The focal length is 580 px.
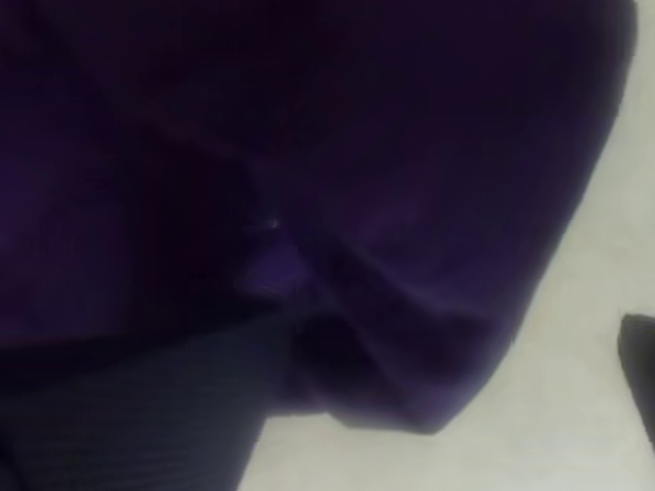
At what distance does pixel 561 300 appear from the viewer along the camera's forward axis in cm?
12.7

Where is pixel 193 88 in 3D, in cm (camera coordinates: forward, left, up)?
(11.7, 2.9, 3.2)

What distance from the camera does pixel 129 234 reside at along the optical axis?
0.416ft

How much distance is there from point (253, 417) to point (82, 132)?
79 mm

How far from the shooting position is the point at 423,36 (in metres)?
0.103

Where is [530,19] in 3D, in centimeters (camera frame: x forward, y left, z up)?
(10.1, -3.8, 4.4)

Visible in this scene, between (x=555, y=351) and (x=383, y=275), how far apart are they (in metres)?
0.051

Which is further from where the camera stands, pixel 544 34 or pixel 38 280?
pixel 38 280

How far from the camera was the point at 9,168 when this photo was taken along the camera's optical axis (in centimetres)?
13.1

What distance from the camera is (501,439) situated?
0.402 ft

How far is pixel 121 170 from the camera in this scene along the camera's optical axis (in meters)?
0.129

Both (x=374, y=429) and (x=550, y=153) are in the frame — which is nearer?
(x=550, y=153)

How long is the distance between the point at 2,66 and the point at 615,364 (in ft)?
0.562

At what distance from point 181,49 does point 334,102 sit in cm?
3.9

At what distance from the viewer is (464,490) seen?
0.121 metres

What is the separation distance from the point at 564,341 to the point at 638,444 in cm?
3.3

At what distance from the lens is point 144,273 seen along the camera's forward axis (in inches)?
4.88

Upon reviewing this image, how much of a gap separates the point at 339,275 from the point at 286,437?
44 mm

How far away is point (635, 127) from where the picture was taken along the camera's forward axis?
0.133 meters

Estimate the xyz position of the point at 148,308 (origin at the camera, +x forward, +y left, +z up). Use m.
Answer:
(0.123, 0.040, -0.014)

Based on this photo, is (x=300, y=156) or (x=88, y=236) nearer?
(x=300, y=156)
